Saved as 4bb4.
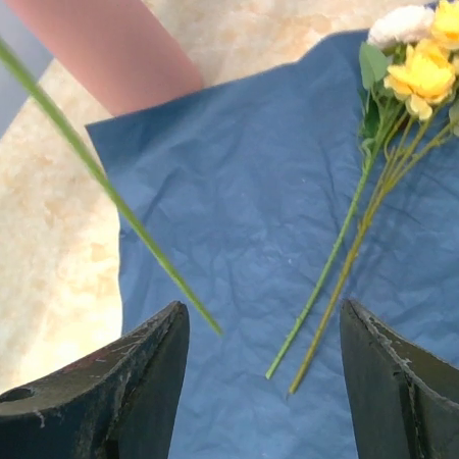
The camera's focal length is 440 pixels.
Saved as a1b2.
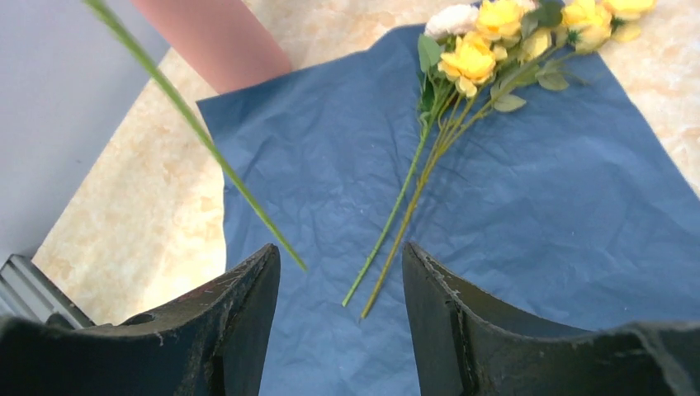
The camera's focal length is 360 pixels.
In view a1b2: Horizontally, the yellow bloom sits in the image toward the right.
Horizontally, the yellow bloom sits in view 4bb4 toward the right.
